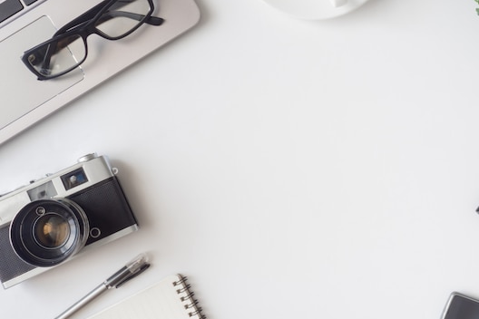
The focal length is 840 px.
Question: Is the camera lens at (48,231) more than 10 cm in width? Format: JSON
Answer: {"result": false}

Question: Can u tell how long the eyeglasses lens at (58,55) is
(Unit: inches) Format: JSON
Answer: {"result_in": 2.0}

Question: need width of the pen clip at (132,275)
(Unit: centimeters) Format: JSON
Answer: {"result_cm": 0.4}

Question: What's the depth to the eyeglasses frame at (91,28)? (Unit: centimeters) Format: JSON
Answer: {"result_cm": 76.0}

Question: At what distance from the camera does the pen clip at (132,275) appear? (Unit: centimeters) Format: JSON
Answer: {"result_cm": 80.2}

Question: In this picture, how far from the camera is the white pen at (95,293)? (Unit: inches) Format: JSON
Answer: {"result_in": 31.5}

